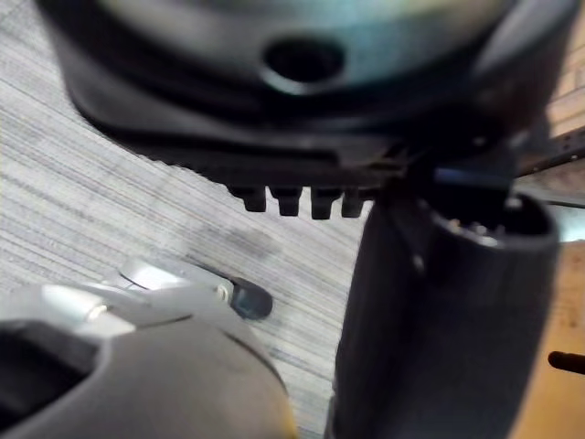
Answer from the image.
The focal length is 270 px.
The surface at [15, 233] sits 18.9 in from the camera.
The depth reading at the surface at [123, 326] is 3.0 in.
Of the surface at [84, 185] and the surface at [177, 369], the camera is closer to the surface at [177, 369].
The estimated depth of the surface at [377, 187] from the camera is 2.6 in.
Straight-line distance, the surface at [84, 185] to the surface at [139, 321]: 22.5 in.
